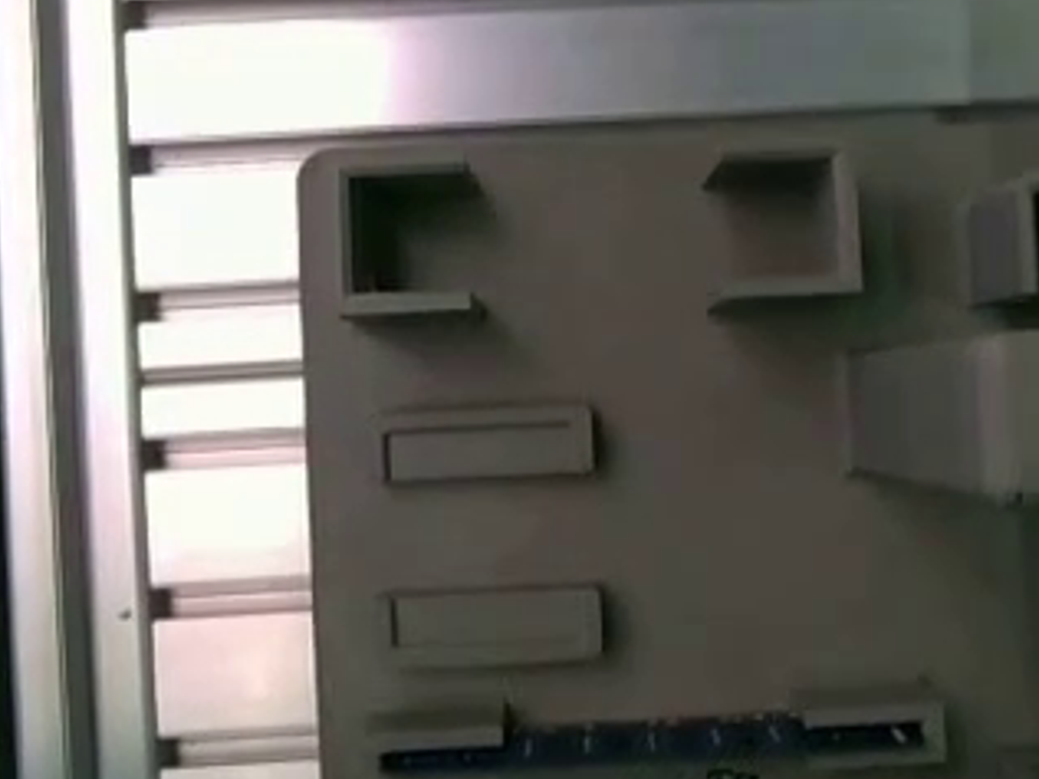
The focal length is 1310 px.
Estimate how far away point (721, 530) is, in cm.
34.5
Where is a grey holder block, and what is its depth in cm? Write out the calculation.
Location: (1007, 415)
Edge pixels: (999, 334), (1005, 505)
Span in the image = √((1005 − 999)² + (505 − 334)²) = 171 px
True span ≈ 2.8 cm
Distance from the camera = focal length × true span ÷ span in the image = 1310 × 2.8 ÷ 171 = 21.5 cm
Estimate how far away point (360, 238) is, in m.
0.318
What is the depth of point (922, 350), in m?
0.262
